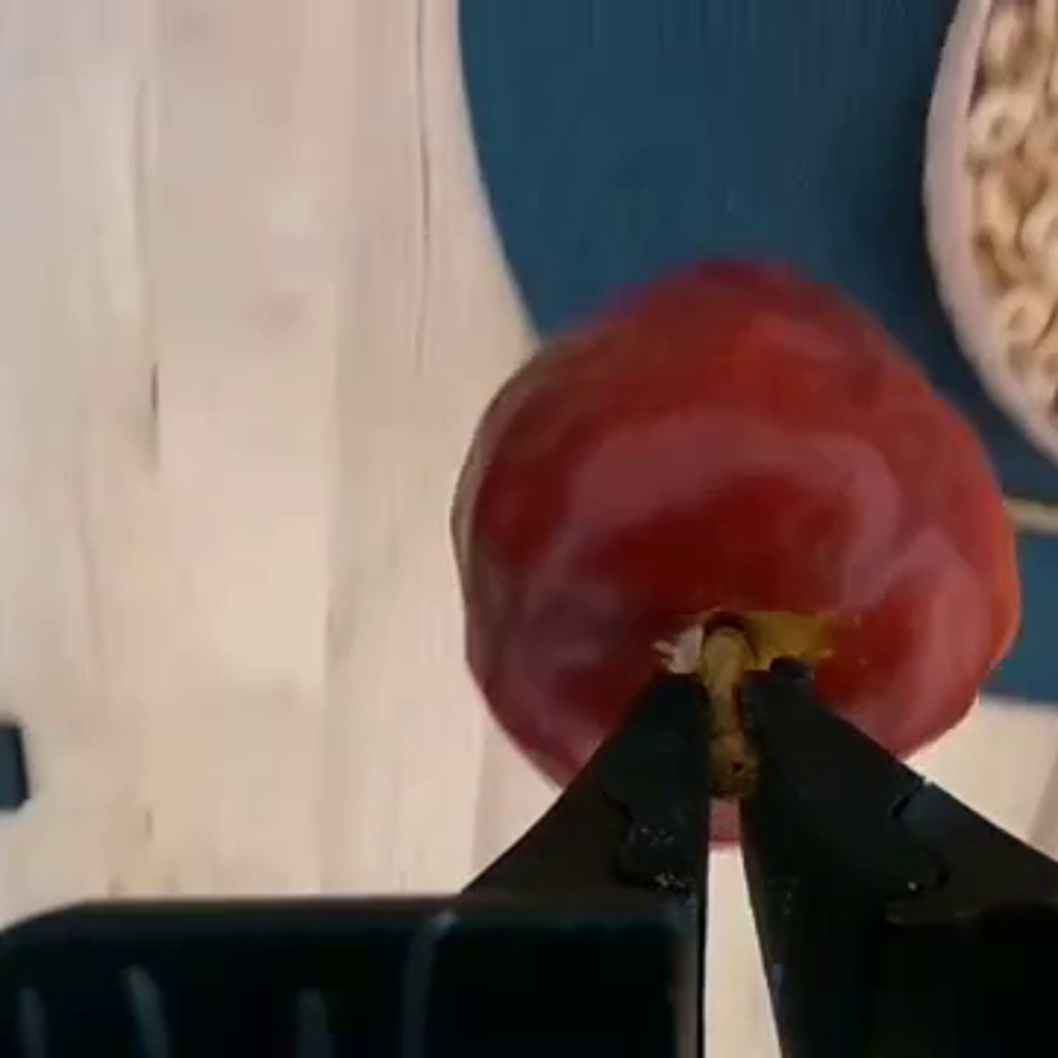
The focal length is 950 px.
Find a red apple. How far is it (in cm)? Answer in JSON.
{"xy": [736, 512], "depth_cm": 10.5}
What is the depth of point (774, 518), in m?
0.105
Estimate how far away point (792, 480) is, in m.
0.106
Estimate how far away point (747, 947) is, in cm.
31.4
